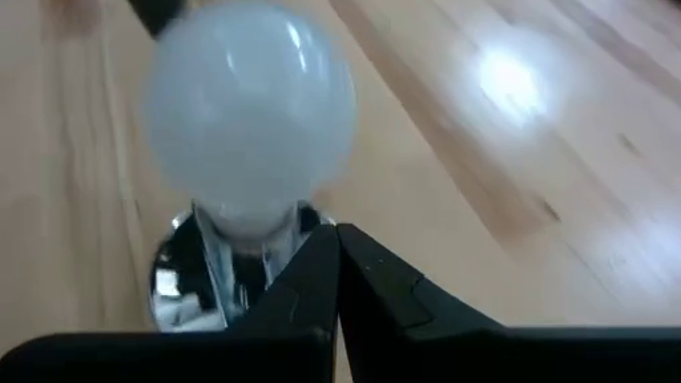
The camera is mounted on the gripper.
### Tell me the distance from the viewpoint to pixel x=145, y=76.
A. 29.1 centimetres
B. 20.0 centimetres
A.

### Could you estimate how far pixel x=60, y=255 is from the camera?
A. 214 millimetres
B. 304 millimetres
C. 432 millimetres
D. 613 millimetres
A.

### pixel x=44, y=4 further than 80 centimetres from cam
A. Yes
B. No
B.

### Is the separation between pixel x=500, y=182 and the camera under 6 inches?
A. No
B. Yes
A.

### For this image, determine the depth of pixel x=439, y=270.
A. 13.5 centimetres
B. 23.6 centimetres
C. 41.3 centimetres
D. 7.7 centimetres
B.

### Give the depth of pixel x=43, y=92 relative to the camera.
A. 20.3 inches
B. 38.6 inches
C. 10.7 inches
C.

